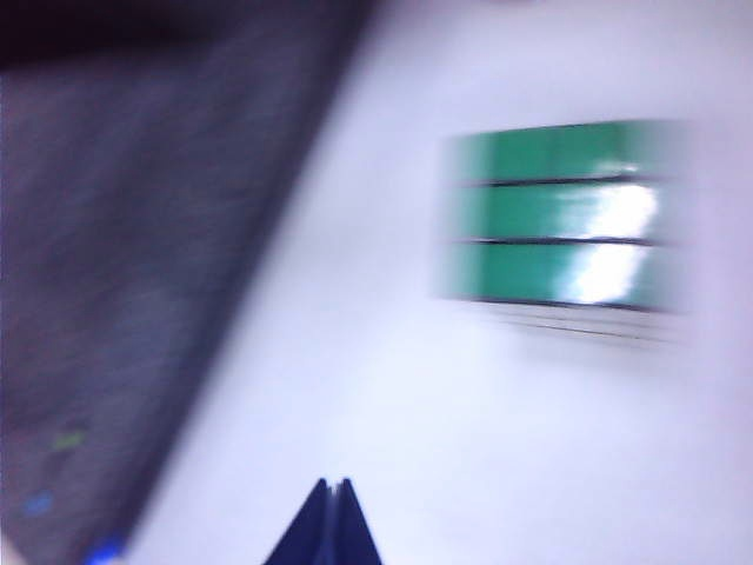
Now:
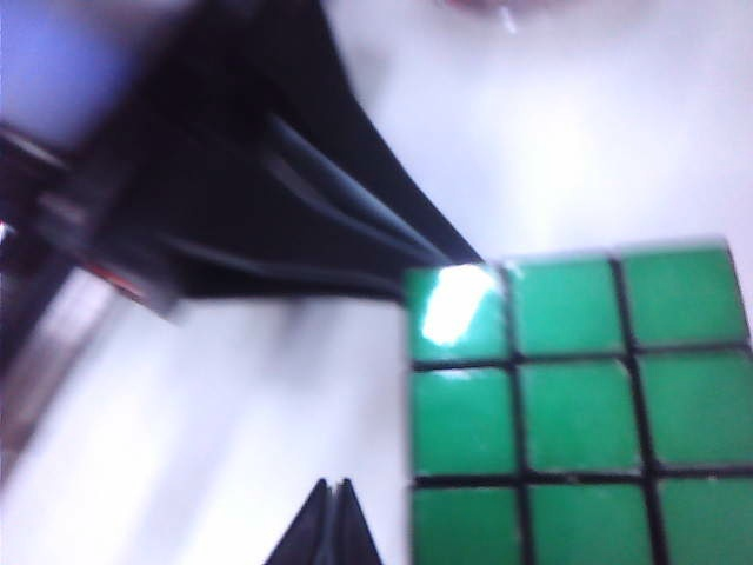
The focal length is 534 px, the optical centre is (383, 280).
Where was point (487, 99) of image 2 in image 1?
[565, 61]
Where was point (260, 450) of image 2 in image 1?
[399, 312]
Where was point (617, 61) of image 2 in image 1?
[669, 24]
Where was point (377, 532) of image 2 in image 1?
[476, 360]
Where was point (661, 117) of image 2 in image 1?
[701, 65]
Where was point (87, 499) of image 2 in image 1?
[290, 344]
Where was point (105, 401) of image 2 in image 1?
[298, 285]
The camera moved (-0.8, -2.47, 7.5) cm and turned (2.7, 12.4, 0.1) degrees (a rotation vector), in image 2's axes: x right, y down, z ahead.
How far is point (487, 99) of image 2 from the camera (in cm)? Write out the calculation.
Match in image 1: (565, 61)
Lens distortion: small
Corrected for the turn = (565, 61) rotated by (-2.7, -12.4, -0.1) degrees = (441, 99)
Shift in x = 441 - 487 = -46 px
Pixels from centre = 441 - 383 = 58 px
Depth = (focal length * move right - pixels from centre * move ahead) / shift = (534 * (-0.8) - 58 * 7.5) / (-46) = (-427.2 - 435) / (-46) = -862.2 / (-46) = 18.7 cm
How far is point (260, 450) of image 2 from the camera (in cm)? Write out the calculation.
Match in image 1: (399, 312)
Lens distortion: small
Corrected for the turn = (399, 312) rotated by (-2.7, -12.4, -0.1) degrees = (282, 338)
Shift in y = 338 - 450 = -112 px
Pixels from centre = 338 - 280 = 58 px
Depth = (focal length * move down - pixels from centre * move ahead) / shift = (534 * (-2.47) - 58 * 7.5) / (-112) = (-1318.98 - 435) / (-112) = -1753.98 / (-112) = 15.7 cm
